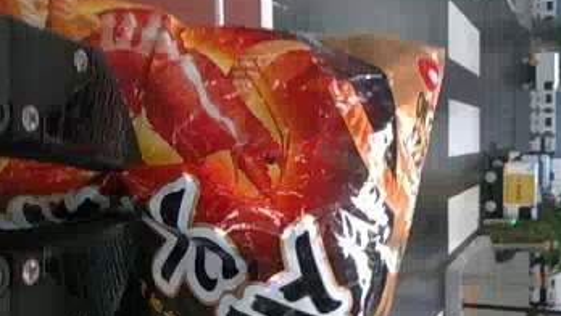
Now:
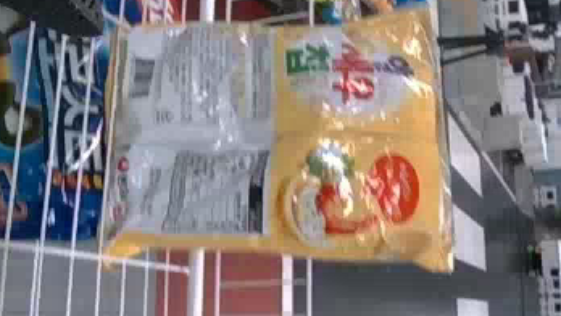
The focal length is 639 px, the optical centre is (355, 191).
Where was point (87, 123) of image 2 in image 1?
out of view
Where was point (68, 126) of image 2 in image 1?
out of view
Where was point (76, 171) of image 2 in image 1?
out of view
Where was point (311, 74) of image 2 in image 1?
out of view
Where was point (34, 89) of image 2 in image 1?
out of view
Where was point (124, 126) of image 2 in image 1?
out of view
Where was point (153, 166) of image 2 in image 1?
out of view
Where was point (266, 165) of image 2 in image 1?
out of view
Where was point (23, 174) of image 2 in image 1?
out of view
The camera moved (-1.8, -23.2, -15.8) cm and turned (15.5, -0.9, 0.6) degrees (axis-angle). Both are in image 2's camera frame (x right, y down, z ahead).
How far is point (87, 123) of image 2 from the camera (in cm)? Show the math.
In image 1: out of view, so can't triangulate
Depth ≈ 45.7 cm
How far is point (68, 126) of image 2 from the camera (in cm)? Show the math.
In image 1: out of view, so can't triangulate
Depth ≈ 45.3 cm
